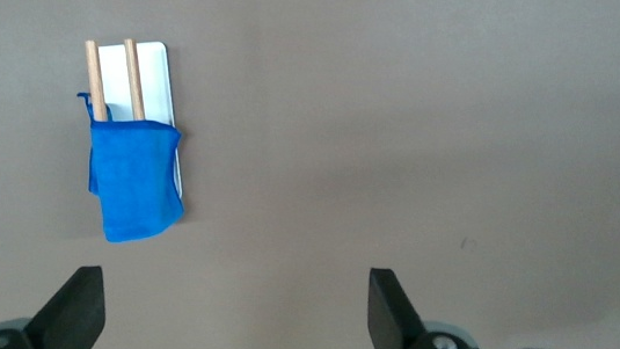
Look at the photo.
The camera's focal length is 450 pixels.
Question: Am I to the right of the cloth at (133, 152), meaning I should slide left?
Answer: yep

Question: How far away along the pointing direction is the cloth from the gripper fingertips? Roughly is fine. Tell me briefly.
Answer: 0.41 m along the approach axis.

